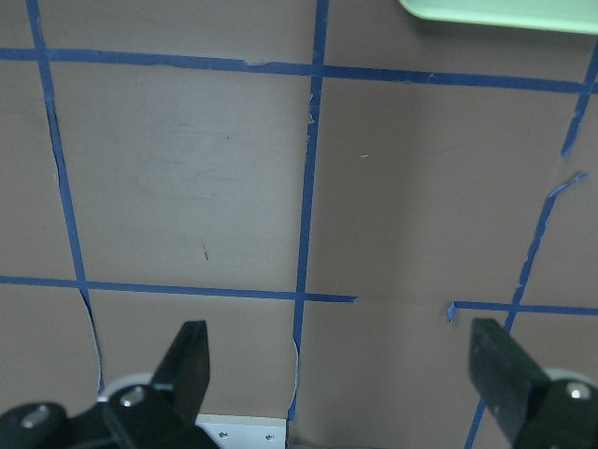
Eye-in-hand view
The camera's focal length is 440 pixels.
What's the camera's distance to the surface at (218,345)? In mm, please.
515
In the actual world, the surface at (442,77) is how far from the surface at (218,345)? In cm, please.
37.6
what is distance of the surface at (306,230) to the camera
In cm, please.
44.9
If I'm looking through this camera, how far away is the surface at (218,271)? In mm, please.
471
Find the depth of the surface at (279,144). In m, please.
0.411
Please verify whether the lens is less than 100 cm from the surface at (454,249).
yes
